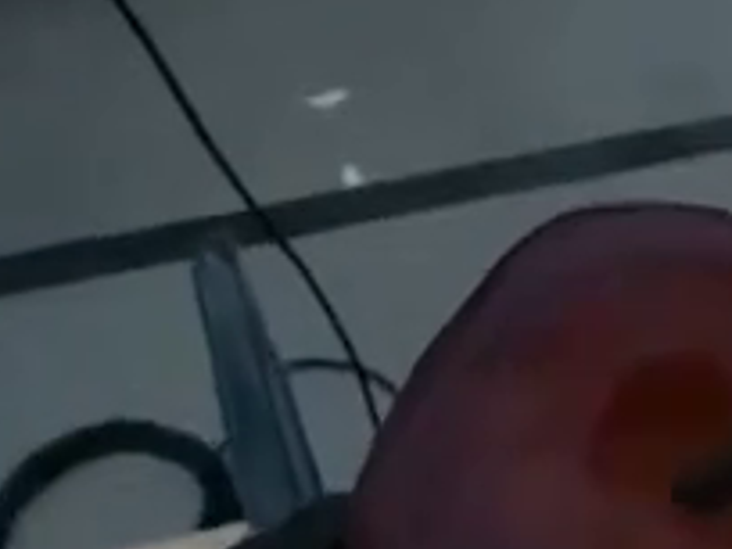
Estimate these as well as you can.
| pixel (x=572, y=443) compared to pixel (x=317, y=148), nearer | pixel (x=572, y=443) |
| distant one of pixel (x=69, y=396), pixel (x=105, y=73) | pixel (x=105, y=73) |
| pixel (x=493, y=141) range from camera (metres) | 1.60 |
| pixel (x=331, y=23) observed depth (metres) | 1.82 |
| pixel (x=84, y=19) camera distance (metres) | 1.89 |
| true distance pixel (x=331, y=23) to pixel (x=493, y=141) (metres) | 0.37 |
